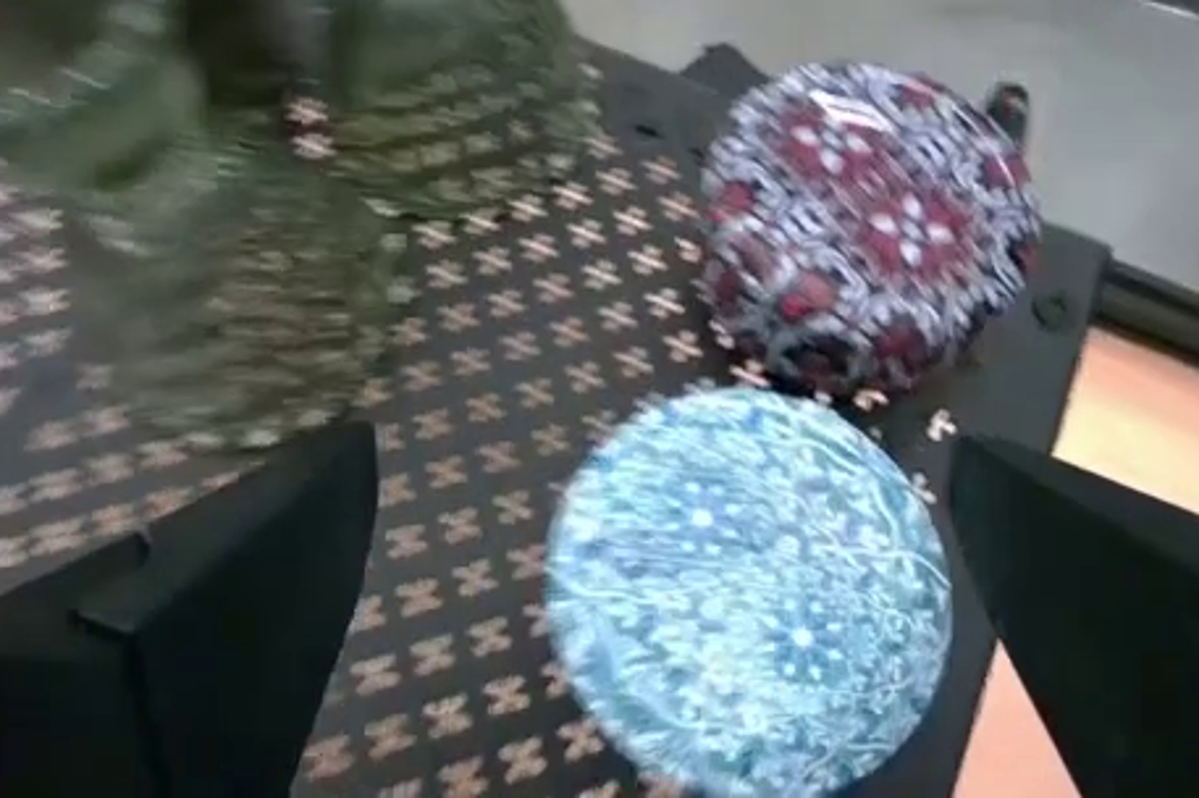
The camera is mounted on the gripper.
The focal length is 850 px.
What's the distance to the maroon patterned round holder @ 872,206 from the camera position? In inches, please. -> Roughly 6.2 inches.
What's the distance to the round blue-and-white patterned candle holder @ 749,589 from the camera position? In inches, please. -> Roughly 5.1 inches.
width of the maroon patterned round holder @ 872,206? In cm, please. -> Roughly 6.1 centimetres.
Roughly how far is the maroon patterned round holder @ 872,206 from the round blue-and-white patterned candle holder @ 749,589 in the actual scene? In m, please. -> Roughly 0.073 metres.
